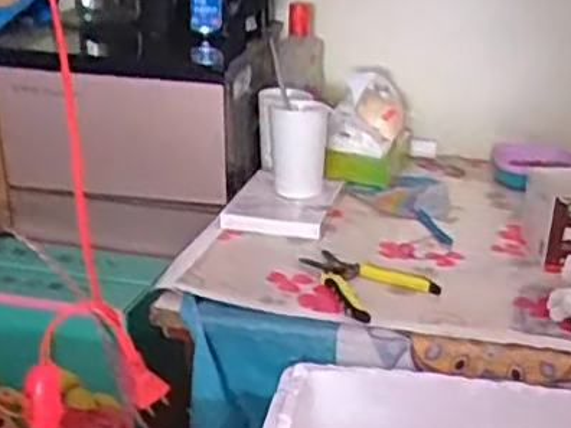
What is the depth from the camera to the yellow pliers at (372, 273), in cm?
97.1
